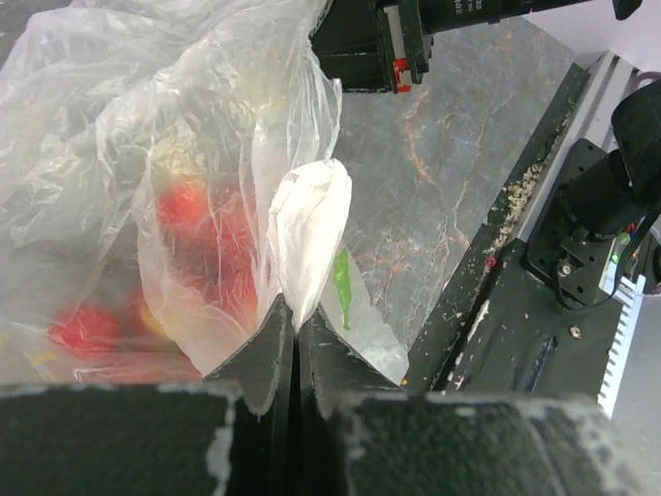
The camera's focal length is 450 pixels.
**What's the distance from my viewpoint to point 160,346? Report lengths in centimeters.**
26.7 centimeters.

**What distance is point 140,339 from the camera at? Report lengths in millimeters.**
266 millimeters.

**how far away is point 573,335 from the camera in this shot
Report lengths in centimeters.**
38.1 centimeters.

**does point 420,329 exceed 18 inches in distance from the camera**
No.

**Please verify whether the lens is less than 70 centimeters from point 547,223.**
Yes.

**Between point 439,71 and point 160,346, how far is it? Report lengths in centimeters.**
40.6 centimeters.

